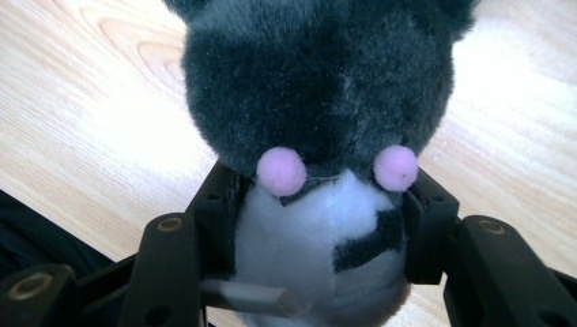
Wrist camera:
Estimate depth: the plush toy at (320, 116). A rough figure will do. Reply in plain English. The plush toy at (320, 116) lies at roughly 66 mm from the camera.
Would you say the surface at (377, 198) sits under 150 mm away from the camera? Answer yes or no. Yes
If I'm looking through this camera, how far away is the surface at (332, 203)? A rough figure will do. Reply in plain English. Measured from the camera, the surface at (332, 203) is 71 mm away.
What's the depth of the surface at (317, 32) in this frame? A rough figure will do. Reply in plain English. From the viewpoint of this photo, the surface at (317, 32) is 60 mm away.
